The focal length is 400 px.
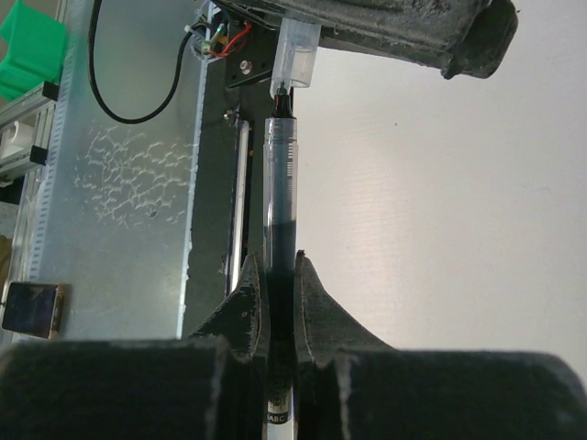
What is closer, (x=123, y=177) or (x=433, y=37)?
(x=433, y=37)

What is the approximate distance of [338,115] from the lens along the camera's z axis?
35.3 cm

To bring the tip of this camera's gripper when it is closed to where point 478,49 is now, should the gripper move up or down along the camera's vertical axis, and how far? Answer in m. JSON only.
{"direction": "up", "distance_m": 0.049}

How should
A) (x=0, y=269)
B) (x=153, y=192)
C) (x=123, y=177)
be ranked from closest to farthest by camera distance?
(x=153, y=192) → (x=123, y=177) → (x=0, y=269)

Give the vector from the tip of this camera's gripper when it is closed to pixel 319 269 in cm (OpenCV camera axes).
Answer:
(2.6, 2.4, 18.2)

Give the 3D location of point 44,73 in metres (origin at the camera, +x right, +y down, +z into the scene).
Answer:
(-0.440, -0.258, 0.685)

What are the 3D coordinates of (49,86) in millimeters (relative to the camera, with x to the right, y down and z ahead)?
(-432, -236, 685)

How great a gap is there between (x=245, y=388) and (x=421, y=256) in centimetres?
26.1

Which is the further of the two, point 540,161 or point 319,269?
point 319,269

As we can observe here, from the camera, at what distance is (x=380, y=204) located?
314mm

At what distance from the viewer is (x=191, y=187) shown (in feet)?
1.44

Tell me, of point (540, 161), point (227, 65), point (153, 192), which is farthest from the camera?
point (153, 192)

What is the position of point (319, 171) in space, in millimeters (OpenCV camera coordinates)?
(23, -43, 352)

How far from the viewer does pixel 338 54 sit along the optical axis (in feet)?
1.21

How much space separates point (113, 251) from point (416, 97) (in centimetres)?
40.0

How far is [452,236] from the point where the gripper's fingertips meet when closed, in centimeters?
17.3

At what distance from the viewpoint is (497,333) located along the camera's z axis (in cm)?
25.2

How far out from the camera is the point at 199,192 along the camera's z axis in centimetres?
42.9

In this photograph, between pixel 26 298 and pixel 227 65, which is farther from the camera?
pixel 26 298

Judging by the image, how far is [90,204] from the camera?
554 mm

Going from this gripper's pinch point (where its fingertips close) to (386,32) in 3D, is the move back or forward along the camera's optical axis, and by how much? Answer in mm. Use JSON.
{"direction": "back", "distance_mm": 66}

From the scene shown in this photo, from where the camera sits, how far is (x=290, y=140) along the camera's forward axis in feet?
0.35

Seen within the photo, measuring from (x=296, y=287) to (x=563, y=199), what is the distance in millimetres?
219

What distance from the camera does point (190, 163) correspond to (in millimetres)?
447

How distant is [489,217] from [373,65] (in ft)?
0.54

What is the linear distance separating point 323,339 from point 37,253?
2.225 feet

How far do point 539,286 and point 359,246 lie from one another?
4.88 inches
